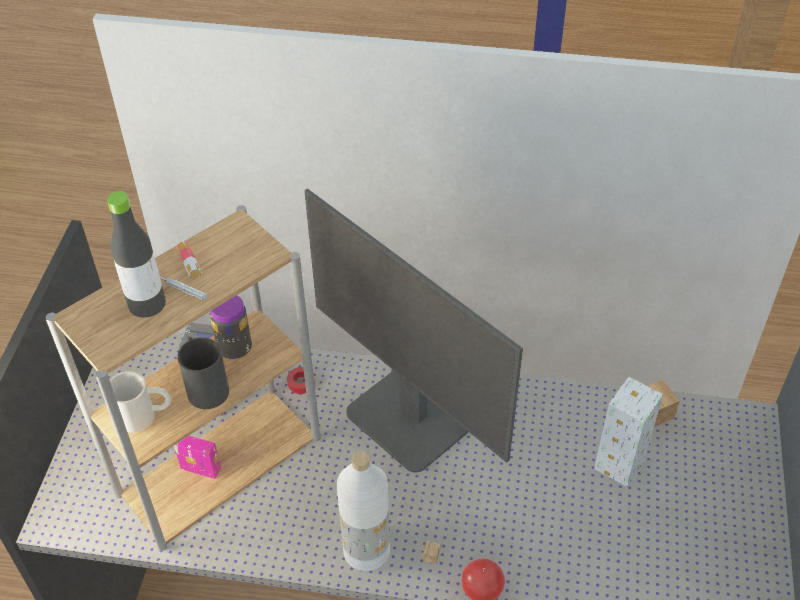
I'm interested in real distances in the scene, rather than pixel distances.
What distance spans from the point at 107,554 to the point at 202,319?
92.7 cm

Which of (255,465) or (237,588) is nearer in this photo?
(255,465)

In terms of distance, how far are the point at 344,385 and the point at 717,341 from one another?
3.081 feet

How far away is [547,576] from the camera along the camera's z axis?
2.002 m

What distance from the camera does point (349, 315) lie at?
7.087ft

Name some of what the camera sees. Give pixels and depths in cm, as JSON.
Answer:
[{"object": "battery", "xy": [189, 260], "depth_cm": 177.4}, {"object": "jar", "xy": [231, 328], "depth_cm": 192.9}]

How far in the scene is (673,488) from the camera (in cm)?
212.4

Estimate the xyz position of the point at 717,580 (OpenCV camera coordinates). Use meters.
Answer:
(0.584, 0.516, 1.994)

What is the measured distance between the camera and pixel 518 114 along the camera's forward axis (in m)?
2.195

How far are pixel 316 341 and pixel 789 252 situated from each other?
3.928 ft

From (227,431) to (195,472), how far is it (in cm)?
11.3

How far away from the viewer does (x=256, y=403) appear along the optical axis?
225.8cm

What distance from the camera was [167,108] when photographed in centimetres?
233.2

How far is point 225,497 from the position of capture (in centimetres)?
210.9

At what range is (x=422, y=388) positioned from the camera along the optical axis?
2094 millimetres

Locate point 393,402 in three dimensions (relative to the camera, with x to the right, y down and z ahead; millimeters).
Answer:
(-14, 213, 2256)

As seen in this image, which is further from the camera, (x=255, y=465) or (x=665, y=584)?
(x=255, y=465)
